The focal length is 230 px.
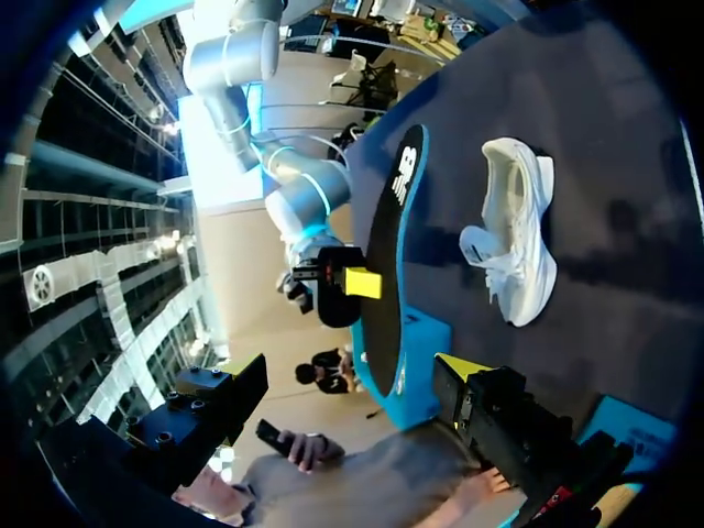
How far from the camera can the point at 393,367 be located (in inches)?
7.21

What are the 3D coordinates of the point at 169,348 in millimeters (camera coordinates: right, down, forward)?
(-4689, 2040, 4455)

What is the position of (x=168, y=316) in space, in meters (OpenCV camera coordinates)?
(-4.456, 1.143, 4.360)

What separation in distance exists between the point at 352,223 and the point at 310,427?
189.1 centimetres

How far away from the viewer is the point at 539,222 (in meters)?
0.232

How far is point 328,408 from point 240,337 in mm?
1369

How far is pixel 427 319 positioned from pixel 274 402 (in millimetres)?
2221

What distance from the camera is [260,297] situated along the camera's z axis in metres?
2.484

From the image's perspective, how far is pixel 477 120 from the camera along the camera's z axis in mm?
342

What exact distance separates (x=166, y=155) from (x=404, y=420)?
6.984 metres

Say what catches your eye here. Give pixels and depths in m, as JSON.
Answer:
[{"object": "insole", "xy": [385, 276], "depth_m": 0.197}]

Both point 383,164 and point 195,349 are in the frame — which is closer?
point 383,164

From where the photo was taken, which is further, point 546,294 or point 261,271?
point 261,271

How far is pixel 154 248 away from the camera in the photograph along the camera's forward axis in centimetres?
425.9

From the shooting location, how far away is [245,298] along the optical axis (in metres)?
2.438

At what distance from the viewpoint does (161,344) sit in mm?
4168

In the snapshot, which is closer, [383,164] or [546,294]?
[546,294]

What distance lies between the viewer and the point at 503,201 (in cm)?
29.9
